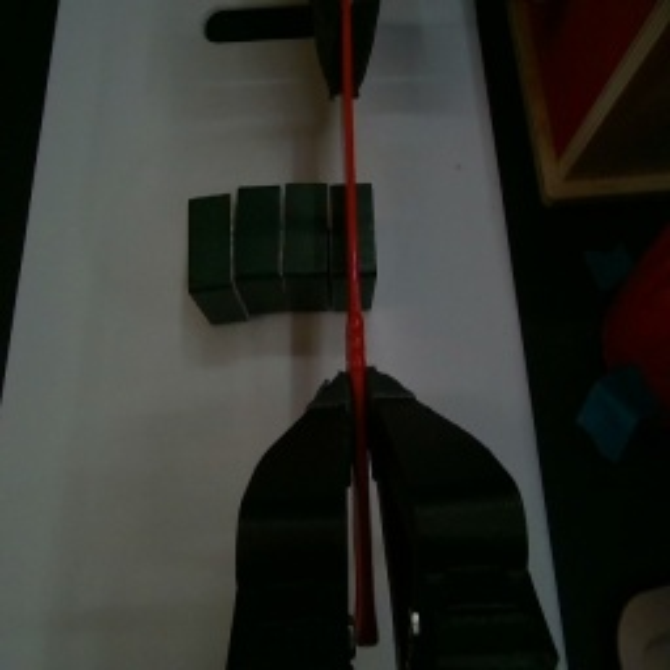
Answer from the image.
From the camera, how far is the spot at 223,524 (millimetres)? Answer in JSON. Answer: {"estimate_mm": 198}
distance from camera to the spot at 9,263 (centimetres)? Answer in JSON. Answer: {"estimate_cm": 22.9}
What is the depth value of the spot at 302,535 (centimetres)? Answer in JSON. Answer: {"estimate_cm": 7.1}
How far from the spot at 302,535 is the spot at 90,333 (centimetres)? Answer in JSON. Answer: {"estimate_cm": 19.8}
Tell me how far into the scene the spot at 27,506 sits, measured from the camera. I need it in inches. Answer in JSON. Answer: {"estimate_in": 7.9}
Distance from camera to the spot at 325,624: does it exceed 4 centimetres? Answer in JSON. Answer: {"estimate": true}
